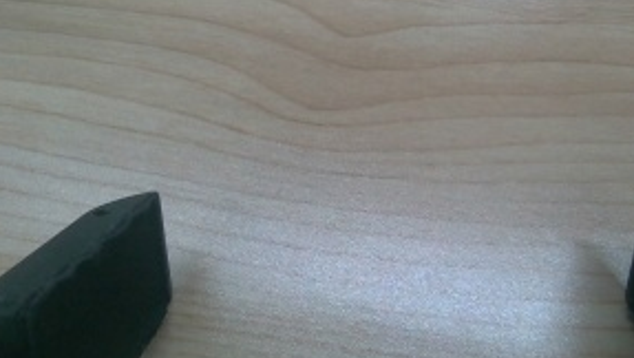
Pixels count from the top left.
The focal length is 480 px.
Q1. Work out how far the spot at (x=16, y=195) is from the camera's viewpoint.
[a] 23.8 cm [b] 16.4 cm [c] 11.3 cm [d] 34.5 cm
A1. [c] 11.3 cm

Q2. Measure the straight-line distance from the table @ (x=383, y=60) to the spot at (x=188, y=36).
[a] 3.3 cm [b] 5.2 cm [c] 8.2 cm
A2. [b] 5.2 cm

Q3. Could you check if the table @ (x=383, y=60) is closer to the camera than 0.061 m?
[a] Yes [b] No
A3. [b] No

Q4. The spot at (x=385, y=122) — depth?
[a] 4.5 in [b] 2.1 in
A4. [a] 4.5 in

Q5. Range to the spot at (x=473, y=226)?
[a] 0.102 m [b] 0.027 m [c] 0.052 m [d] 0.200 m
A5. [a] 0.102 m

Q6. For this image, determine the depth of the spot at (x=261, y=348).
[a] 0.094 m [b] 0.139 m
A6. [a] 0.094 m

